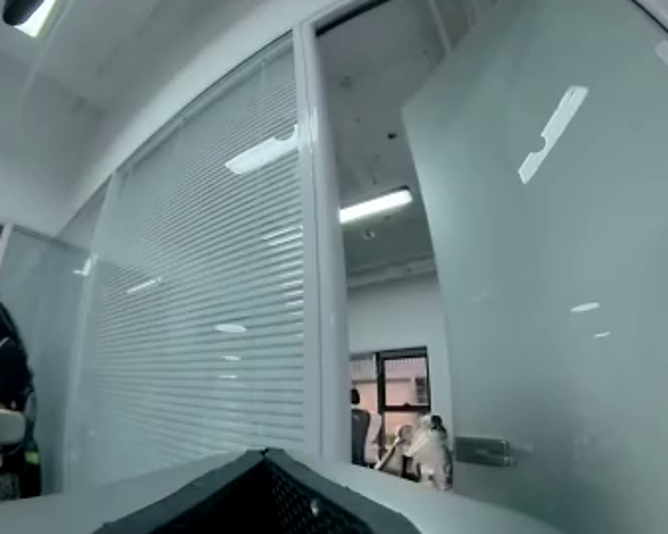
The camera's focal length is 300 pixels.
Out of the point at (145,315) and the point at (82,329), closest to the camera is the point at (145,315).
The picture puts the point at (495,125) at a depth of 55cm.
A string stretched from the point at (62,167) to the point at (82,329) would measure 205cm.
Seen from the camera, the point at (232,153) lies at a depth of 85cm.
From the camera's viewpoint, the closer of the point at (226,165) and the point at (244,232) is the point at (244,232).
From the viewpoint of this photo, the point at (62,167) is 197cm away.
